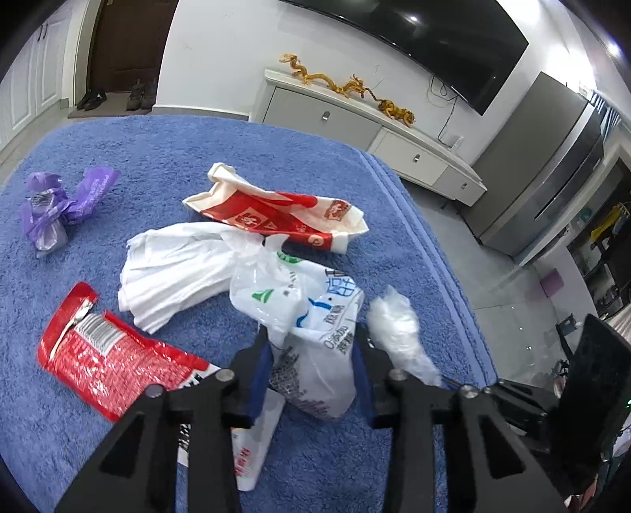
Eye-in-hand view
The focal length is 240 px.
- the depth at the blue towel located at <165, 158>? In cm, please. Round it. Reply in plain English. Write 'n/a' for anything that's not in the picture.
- Its depth is about 20 cm.
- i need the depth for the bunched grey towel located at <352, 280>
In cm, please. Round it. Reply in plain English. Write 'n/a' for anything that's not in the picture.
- n/a
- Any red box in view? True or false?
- false
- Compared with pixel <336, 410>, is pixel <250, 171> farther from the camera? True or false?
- true
